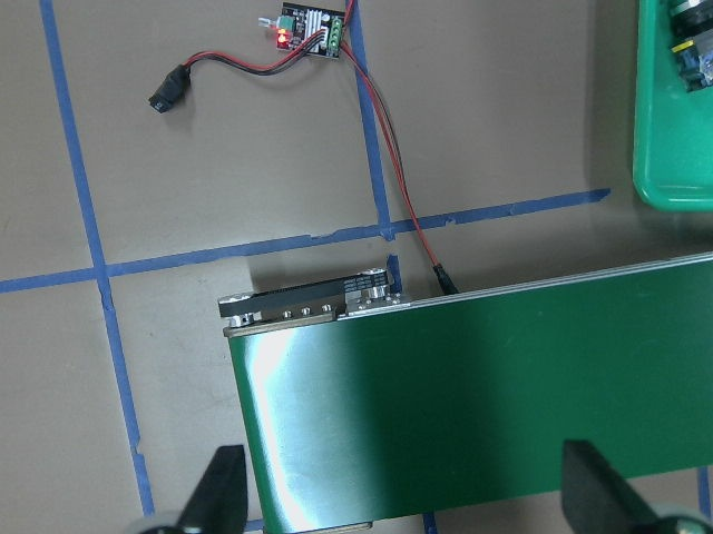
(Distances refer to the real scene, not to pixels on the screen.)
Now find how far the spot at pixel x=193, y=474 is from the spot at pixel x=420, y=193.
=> They're about 307 mm apart.
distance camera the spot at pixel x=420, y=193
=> Depth: 419 mm.
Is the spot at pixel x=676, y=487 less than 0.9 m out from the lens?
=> yep
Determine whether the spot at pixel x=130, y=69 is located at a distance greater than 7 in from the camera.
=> yep
